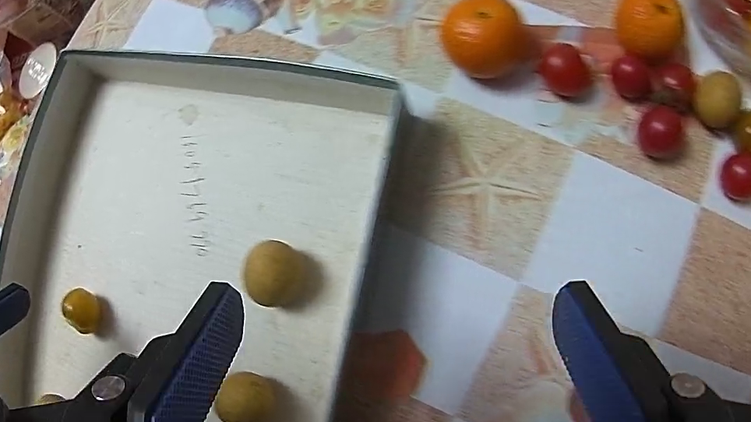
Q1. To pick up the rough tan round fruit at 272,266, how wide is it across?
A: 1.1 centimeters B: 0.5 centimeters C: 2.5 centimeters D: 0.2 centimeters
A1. C

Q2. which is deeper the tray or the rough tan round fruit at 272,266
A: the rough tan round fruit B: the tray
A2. B

